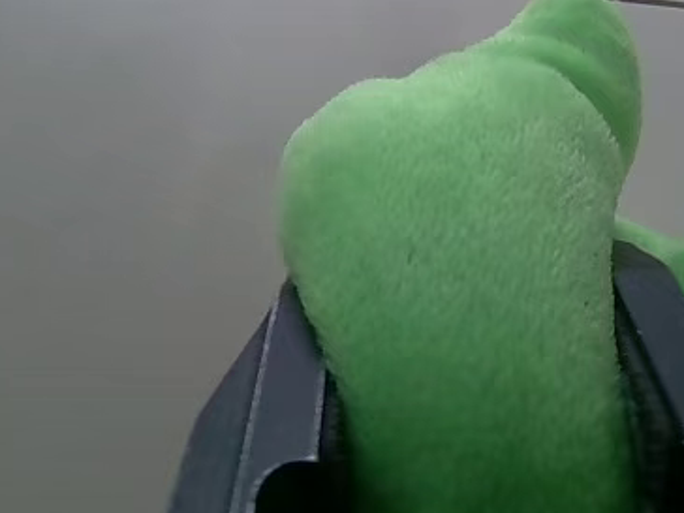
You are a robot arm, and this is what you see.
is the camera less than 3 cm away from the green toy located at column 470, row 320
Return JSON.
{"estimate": false}
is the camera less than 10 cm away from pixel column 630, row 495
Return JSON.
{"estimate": true}
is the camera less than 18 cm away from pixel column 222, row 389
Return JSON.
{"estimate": true}
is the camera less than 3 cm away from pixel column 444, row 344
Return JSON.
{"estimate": false}
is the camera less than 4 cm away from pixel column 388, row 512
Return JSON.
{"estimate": false}
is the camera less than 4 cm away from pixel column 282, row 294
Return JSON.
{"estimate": false}
